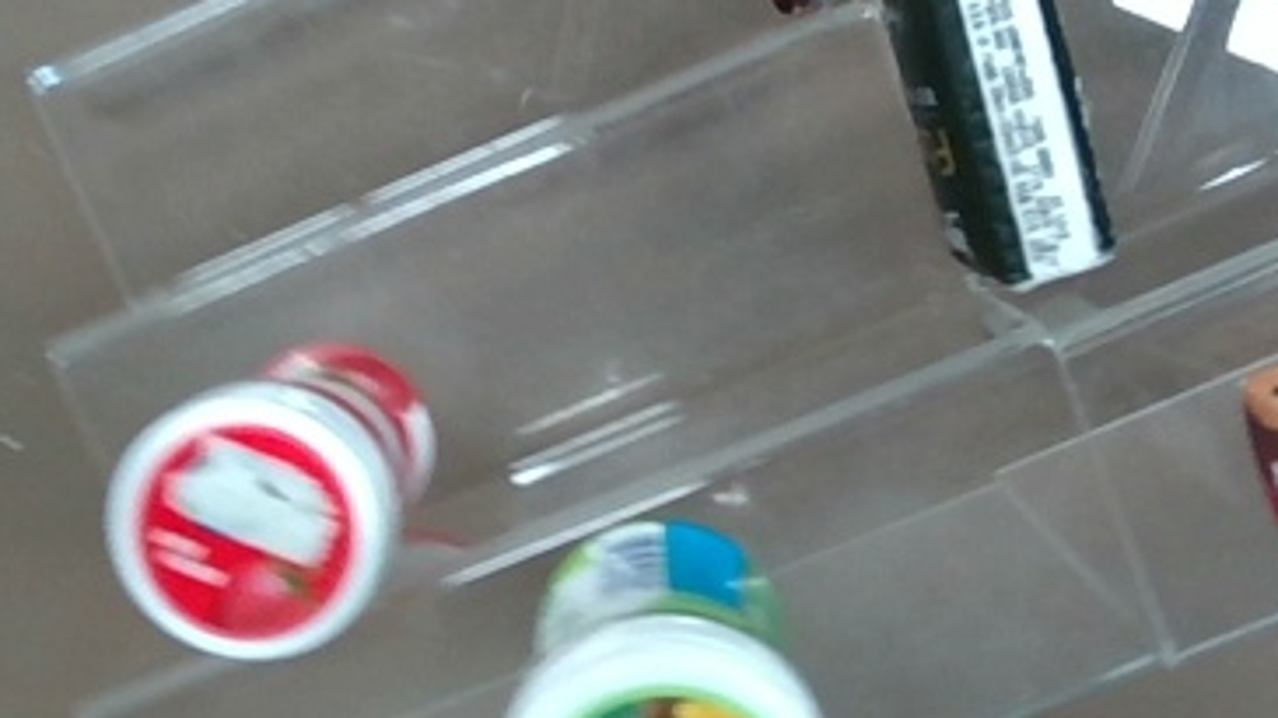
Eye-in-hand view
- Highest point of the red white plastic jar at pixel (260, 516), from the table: 17.2 centimeters
